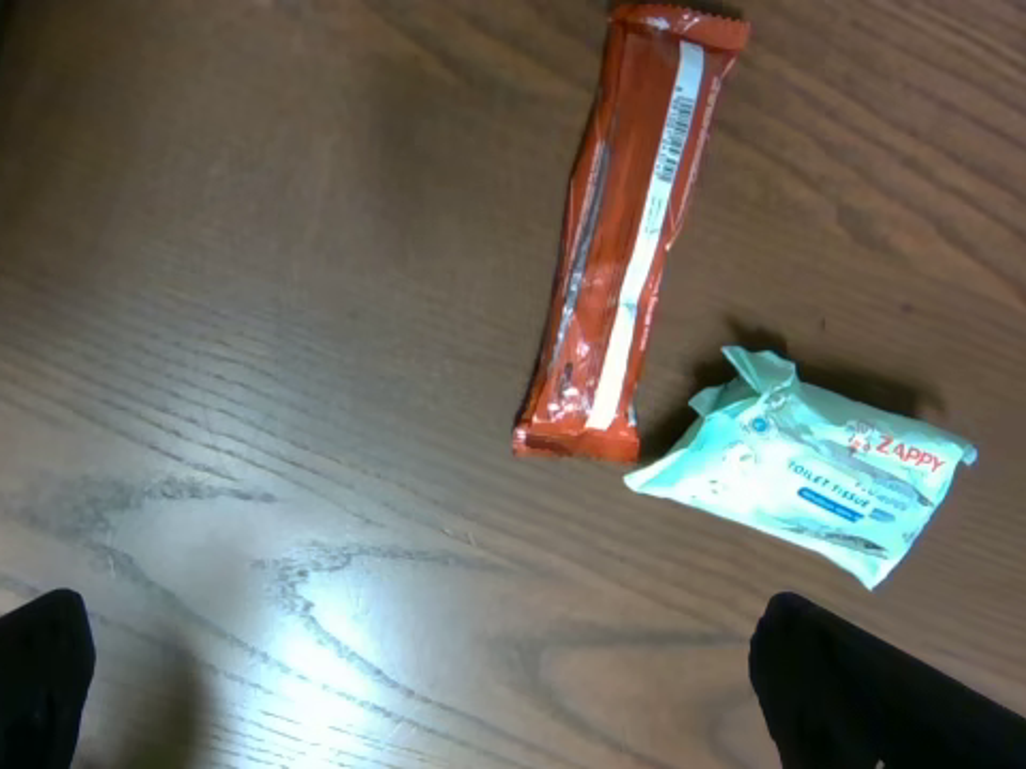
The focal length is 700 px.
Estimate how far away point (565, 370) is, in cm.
26.8
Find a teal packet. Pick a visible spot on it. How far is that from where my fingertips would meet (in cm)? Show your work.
Where the fingertips would meet: at (412, 631), depth ≈ 9.5 cm
Teal packet: at (802, 462), depth ≈ 27.9 cm
Ahead = object depth - fingertip depth = 27.9 - 9.5 = 18.4 cm
Right of the fingertips ≈ 15.6 cm
Down from the fingertips ≈ -0.3 cm
Total distance = sqrt(ahead^2 + right^2 + down^2) = sqrt(18.4^2 + 15.6^2 + (-0.3)^2) = 24.1 cm
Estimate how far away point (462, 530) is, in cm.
30.0
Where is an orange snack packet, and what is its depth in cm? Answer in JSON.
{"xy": [674, 45], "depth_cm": 25.3}
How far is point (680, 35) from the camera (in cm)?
25.3
